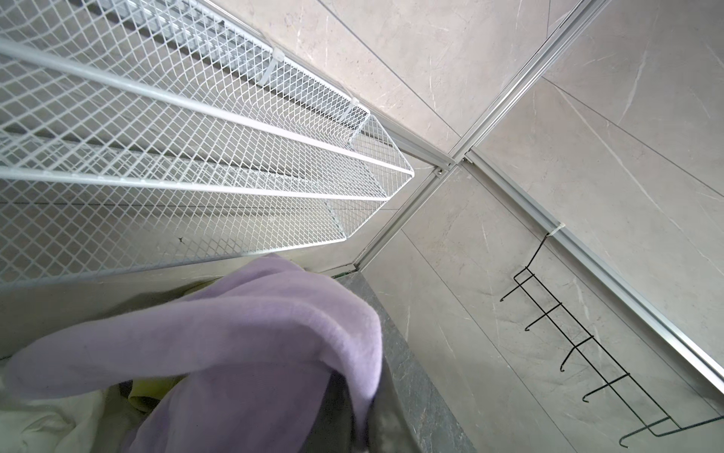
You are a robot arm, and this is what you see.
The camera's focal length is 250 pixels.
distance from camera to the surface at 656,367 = 49.1 cm
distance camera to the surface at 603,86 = 53.5 cm
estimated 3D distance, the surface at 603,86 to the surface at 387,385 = 74.3 cm
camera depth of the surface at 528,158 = 61.2 cm
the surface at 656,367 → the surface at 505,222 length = 36.4 cm
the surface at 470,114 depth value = 59.5 cm
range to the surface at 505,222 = 64.0 cm
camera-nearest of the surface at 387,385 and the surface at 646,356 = The surface at 387,385
